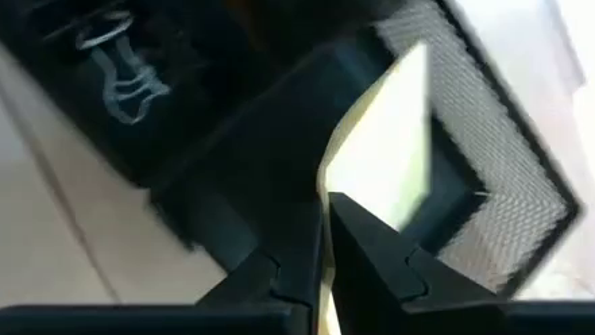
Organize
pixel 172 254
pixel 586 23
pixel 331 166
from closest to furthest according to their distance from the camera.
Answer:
pixel 331 166 → pixel 172 254 → pixel 586 23

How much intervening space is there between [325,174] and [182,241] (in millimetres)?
78

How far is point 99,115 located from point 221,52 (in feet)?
0.16

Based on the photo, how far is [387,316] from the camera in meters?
0.06

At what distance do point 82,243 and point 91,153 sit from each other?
0.103 feet

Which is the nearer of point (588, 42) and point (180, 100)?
point (180, 100)

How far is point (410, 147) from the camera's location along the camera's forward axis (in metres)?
0.15

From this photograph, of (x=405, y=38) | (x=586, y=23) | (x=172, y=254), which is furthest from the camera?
(x=586, y=23)

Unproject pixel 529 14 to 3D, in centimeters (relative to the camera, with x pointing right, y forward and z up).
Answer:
(11.0, 20.5, 7.3)

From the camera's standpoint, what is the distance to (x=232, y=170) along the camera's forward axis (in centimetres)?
16.3

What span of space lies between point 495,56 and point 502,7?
2.3 centimetres

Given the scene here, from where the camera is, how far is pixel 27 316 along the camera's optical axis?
0.04 metres

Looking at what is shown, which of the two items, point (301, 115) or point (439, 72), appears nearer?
point (301, 115)

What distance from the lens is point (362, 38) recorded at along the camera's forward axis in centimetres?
17.7

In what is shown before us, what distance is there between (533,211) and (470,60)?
0.08 m

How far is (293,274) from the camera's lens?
0.07 metres

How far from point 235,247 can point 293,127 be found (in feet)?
0.17

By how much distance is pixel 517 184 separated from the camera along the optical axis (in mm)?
209

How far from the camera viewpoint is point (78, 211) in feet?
0.49

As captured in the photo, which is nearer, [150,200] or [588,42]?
[150,200]

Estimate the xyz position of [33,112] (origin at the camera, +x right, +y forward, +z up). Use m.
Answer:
(-0.088, 0.143, 0.018)

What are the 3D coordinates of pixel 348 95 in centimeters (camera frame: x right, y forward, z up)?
(2.1, 17.6, 2.9)

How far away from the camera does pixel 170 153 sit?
0.509 ft
